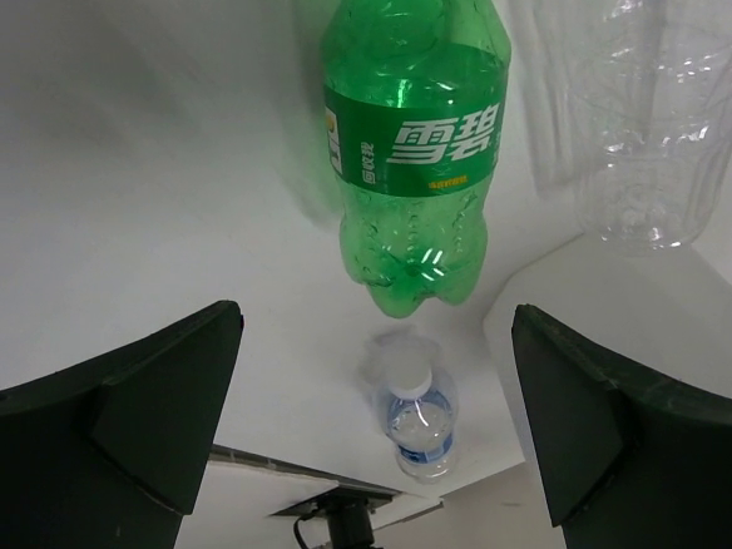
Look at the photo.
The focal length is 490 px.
[request] To hide the unlabelled bottle at (652, 90), which half of the photo should you cover, the left or right?
[reply] right
[request] Does reaching the unlabelled bottle at (652, 90) with the camera take a longer move than reaching the green bottle at (414, 141)?
[reply] yes
[request] A bar sliding in from the left side of the image would reach which one last, the green bottle at (414, 141) or the unlabelled bottle at (652, 90)?
[reply] the unlabelled bottle
